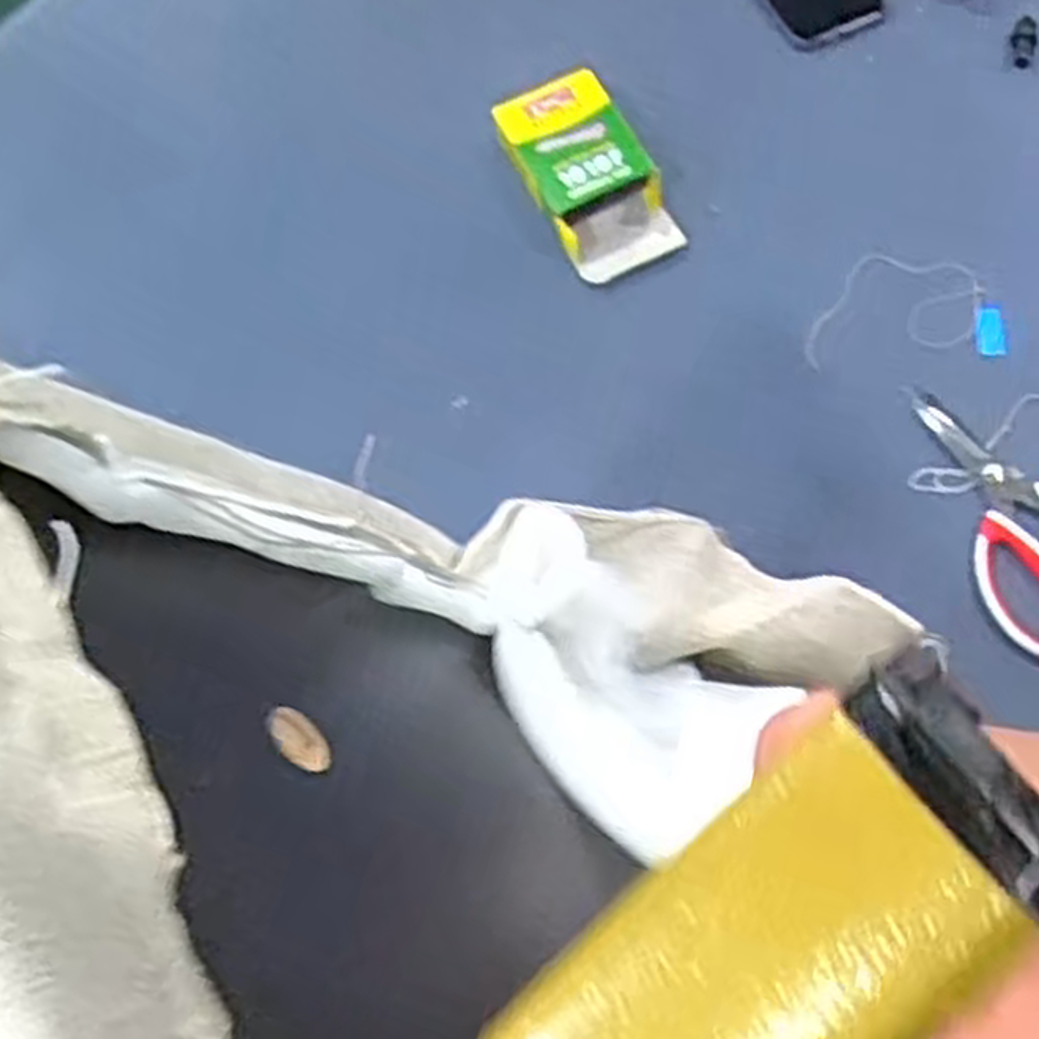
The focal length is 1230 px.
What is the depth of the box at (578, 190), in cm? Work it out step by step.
Endpoints: (540, 85), (644, 266)
Real size: about 14.5 cm
Apparent size = sqrt((644 - 540)^2 + (266 - 85)^2) = 209 px
Distance from the camera = focal length * real size / apparent size = 1230 * 14.5 / 209 = 85.3 cm
